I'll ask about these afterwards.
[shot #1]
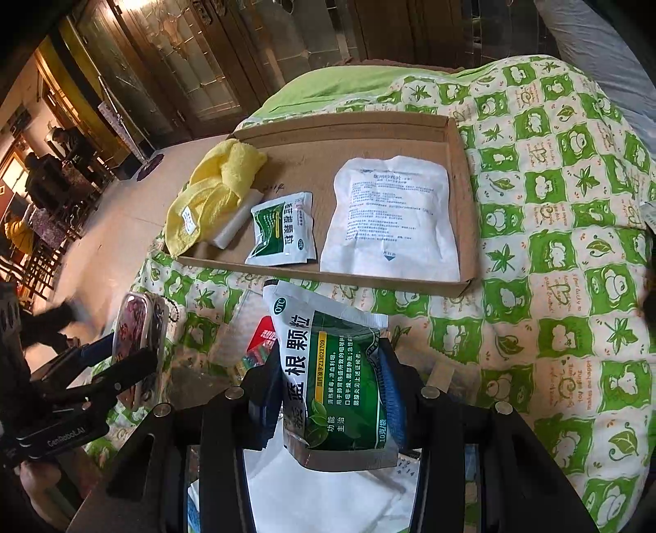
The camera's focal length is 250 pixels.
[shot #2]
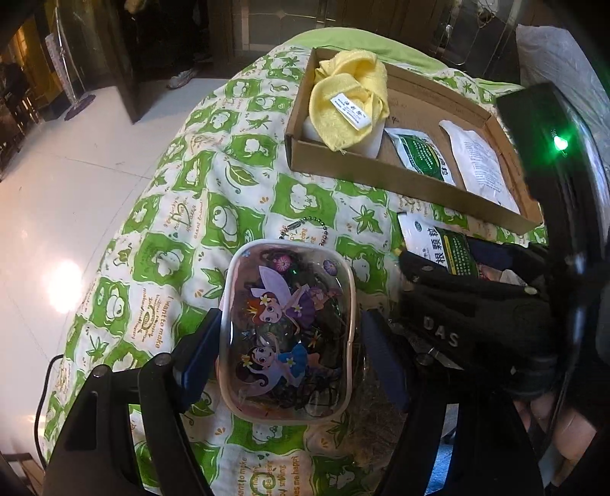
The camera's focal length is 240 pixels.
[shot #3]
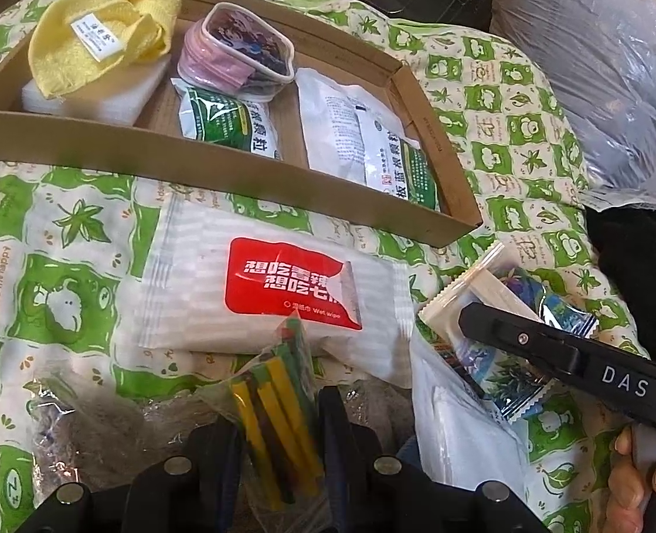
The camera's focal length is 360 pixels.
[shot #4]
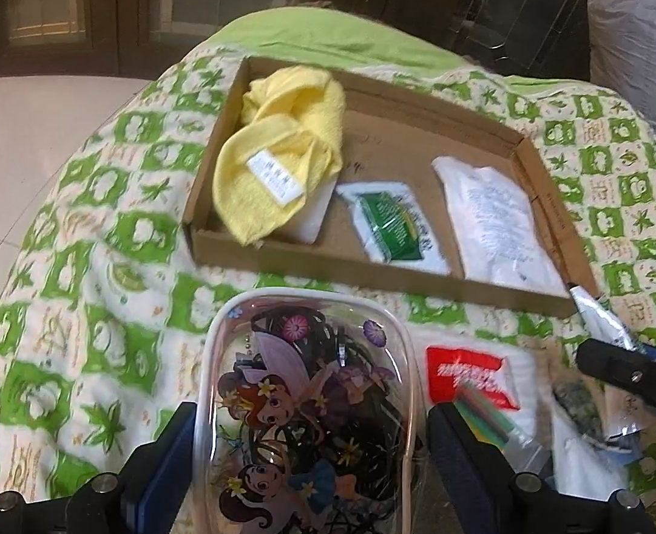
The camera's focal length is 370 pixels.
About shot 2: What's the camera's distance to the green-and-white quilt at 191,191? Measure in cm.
16.2
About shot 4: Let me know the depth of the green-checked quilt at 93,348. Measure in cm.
14.8
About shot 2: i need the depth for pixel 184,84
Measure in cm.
101.9
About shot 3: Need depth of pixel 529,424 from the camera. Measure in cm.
18.5
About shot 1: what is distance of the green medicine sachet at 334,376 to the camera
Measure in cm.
9.5
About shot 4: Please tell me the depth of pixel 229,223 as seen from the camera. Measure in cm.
17.8
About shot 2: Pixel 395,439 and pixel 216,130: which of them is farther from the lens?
pixel 216,130
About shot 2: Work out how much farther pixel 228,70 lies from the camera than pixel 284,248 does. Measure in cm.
86.5
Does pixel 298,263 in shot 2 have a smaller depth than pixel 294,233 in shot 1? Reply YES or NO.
YES
